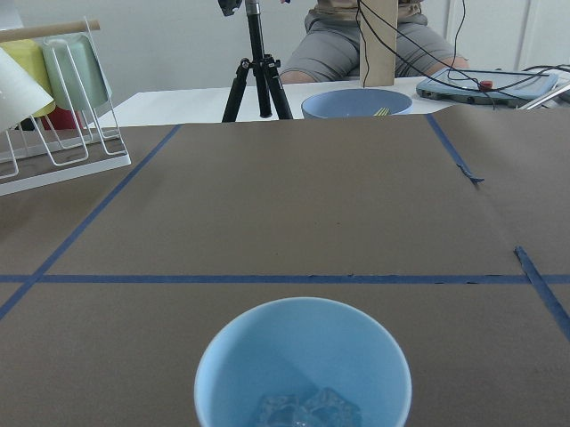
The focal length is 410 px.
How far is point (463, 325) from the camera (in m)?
0.273
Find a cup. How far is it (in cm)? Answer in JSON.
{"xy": [303, 373], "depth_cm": 19.3}
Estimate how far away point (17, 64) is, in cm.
47.8
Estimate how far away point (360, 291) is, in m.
0.309
